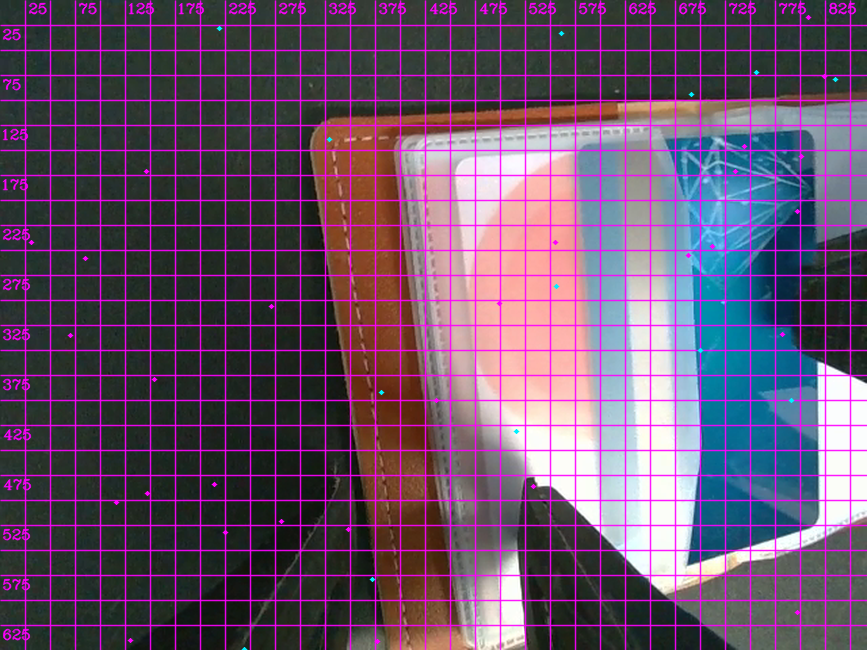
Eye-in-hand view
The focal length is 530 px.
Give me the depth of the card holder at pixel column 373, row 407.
95 millimeters
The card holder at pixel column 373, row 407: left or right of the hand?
left
